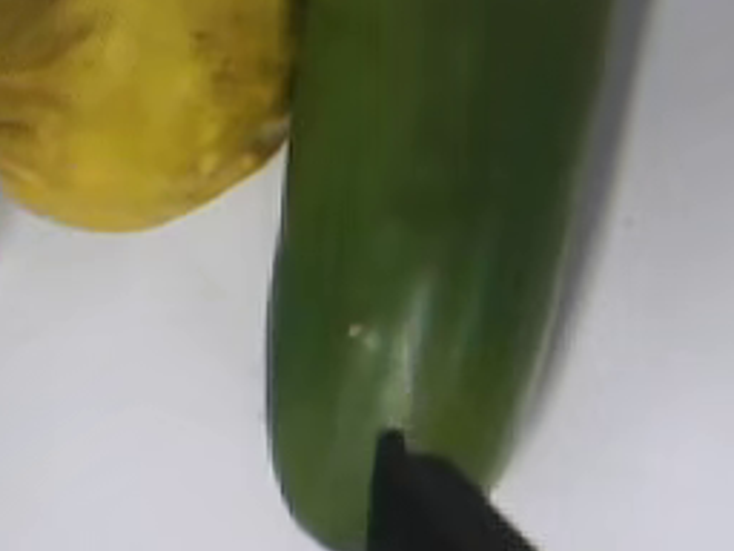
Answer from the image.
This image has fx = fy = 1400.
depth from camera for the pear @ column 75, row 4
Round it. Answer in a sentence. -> Relative to the camera, the pear @ column 75, row 4 sits at a depth of 8 inches.
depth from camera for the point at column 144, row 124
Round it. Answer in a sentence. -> Relative to the camera, the point at column 144, row 124 sits at a depth of 8 inches.
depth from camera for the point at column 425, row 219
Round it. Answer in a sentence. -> Relative to the camera, the point at column 425, row 219 sits at a depth of 8 inches.
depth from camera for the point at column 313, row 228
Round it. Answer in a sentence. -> Relative to the camera, the point at column 313, row 228 sits at a depth of 8 inches.
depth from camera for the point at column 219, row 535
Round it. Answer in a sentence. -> Relative to the camera, the point at column 219, row 535 sits at a depth of 10 inches.
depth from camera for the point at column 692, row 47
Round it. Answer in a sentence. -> Relative to the camera, the point at column 692, row 47 sits at a depth of 9 inches.
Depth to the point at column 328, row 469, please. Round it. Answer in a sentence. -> The distance between the lens and the point at column 328, row 469 is 8 inches.
